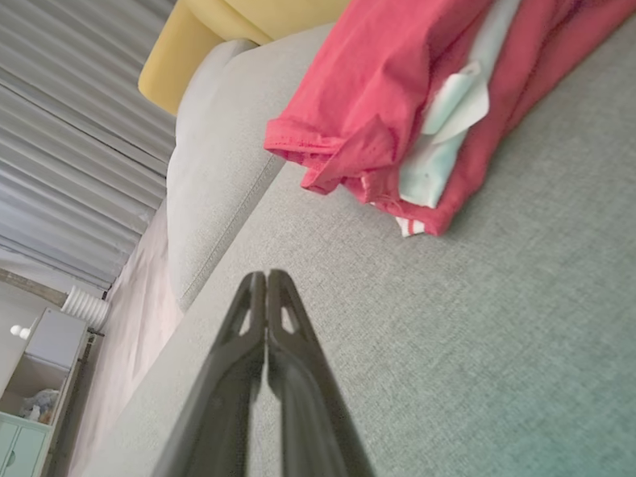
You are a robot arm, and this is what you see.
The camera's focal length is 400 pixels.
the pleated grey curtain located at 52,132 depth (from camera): 10.4 ft.
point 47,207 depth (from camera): 11.1 ft.
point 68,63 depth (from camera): 9.9 ft.
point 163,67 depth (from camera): 8.3 ft.
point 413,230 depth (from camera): 0.6 ft.
